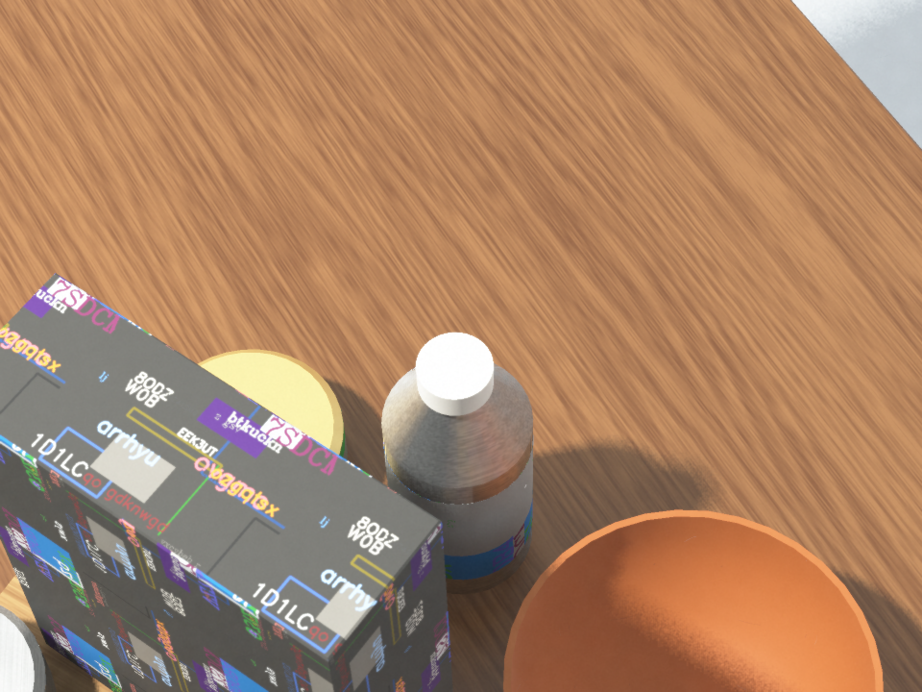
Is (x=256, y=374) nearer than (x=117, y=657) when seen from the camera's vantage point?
No

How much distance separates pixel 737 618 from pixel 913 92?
1331 millimetres

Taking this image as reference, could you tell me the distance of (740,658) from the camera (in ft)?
3.173

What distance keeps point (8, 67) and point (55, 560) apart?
14.33 inches

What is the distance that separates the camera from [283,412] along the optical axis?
1001mm

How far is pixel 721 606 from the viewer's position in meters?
0.966

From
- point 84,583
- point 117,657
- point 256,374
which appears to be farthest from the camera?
point 256,374

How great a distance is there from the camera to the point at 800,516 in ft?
3.309

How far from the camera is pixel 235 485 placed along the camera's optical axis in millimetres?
778

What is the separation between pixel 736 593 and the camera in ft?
3.158

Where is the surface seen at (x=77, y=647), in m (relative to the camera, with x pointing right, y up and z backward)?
(-0.160, -0.125, -0.952)

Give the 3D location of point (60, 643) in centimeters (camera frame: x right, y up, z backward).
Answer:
(-16.9, -12.6, -96.5)

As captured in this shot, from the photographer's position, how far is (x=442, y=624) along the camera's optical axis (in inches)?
32.87

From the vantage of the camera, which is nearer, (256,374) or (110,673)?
(110,673)

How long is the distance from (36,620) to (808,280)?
388 millimetres

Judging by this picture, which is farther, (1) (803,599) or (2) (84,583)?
(1) (803,599)

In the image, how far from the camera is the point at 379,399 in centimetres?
104.4

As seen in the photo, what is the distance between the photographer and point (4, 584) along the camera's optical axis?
3.282ft

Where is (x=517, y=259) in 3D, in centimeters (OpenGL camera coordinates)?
(2.7, 4.1, -108.2)

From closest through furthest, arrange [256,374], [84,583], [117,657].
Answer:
[84,583]
[117,657]
[256,374]

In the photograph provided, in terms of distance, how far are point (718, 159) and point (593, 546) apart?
9.96 inches

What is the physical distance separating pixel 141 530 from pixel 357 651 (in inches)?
3.29

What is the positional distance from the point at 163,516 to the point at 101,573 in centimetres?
7.9
